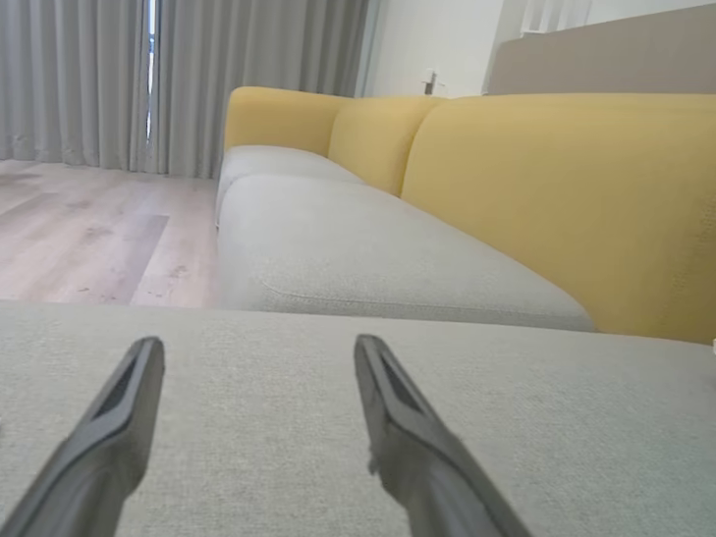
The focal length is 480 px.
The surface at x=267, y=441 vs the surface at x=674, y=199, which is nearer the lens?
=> the surface at x=267, y=441
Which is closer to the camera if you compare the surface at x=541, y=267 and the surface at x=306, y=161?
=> the surface at x=541, y=267
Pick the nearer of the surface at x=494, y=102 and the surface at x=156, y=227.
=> the surface at x=494, y=102
